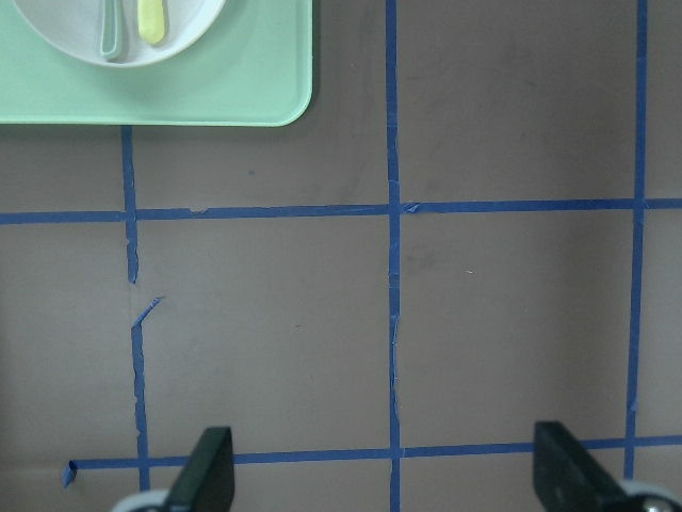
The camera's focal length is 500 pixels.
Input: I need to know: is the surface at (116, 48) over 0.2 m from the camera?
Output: yes
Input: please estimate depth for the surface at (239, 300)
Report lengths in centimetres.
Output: Roughly 46.8 cm.
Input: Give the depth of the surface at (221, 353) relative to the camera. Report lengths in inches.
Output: About 18.6 in from the camera.
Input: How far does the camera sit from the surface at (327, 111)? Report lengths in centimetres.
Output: The surface at (327, 111) sits about 45.7 cm away.
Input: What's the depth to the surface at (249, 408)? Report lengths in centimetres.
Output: Close to 47.7 cm.
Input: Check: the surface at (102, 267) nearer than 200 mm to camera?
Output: no
